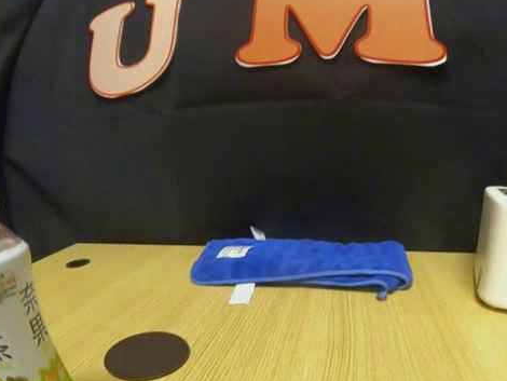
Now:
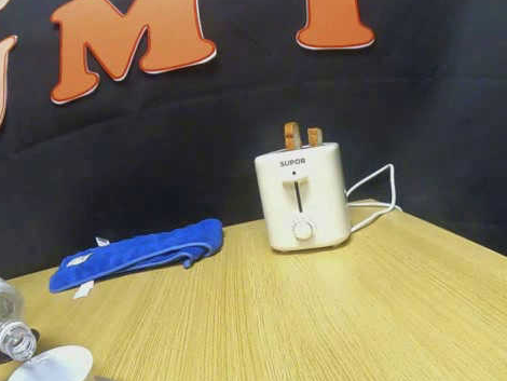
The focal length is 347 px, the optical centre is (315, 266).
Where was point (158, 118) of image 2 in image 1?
[366, 113]
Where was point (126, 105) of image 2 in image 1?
[327, 88]
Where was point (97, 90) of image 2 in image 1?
[297, 62]
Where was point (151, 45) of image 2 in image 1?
[371, 30]
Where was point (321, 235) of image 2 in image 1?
out of view
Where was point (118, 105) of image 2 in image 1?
[317, 86]
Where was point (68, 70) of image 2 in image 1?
[262, 32]
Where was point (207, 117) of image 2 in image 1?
[423, 127]
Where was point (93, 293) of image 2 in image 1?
[256, 301]
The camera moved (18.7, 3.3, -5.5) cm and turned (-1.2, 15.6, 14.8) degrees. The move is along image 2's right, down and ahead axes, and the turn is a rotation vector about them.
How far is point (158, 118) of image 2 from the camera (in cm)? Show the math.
Match in image 1: (366, 113)
Lens distortion: too large to triangulate
Depth ≈ 61.4 cm
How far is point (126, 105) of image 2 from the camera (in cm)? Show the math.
Match in image 1: (327, 88)
Lens distortion: too large to triangulate
Depth ≈ 58.0 cm
